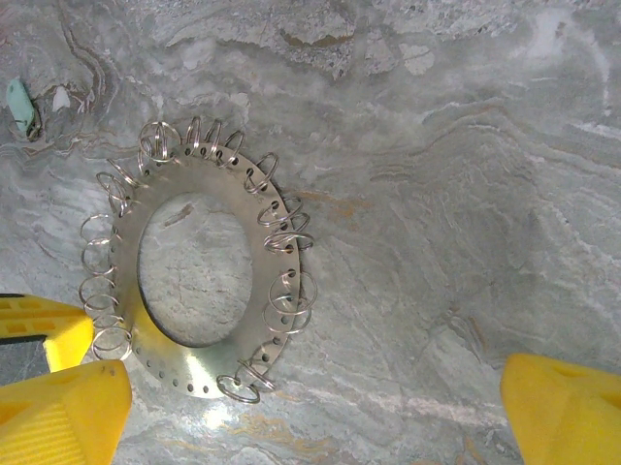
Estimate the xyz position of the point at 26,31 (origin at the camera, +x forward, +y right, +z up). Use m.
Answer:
(0.294, -0.223, 0.158)

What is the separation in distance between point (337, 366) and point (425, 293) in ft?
0.17

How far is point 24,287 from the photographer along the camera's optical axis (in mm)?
292

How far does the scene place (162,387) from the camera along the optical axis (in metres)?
0.22

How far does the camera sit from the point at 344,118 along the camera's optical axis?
0.17m

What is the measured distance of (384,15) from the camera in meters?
0.16

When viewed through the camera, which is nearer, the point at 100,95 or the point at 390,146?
the point at 390,146

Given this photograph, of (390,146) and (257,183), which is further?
(257,183)

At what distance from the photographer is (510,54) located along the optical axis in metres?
0.14

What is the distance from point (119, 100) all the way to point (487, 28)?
21.5cm

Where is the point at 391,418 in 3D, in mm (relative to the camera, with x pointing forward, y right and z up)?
(159, 34, -79)

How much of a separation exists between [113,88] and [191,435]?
0.22 m

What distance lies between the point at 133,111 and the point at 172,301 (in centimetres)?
12.1

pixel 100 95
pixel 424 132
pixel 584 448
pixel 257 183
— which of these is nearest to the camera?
pixel 584 448

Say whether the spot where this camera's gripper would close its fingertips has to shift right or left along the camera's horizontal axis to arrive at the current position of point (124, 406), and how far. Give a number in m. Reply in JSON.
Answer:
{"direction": "left", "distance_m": 0.048}

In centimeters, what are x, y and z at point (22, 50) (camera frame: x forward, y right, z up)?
(29.7, -22.8, 14.4)

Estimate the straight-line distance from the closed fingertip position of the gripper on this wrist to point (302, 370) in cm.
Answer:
9.1

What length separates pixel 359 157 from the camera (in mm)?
167

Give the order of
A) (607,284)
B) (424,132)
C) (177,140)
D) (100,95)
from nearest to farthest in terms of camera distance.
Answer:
(607,284), (424,132), (177,140), (100,95)

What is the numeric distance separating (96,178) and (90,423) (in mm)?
212

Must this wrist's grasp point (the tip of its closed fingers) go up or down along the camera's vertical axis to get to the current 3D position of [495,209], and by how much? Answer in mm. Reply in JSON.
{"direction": "up", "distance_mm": 44}

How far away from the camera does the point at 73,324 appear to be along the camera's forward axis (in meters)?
0.21

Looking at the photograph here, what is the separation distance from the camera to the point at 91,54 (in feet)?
0.84

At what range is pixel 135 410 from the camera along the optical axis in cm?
23.2

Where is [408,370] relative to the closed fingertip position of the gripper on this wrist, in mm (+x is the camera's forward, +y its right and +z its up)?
(63, 39, -22)

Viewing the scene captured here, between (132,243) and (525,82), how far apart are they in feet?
0.73

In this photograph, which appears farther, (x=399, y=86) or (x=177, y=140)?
(x=177, y=140)
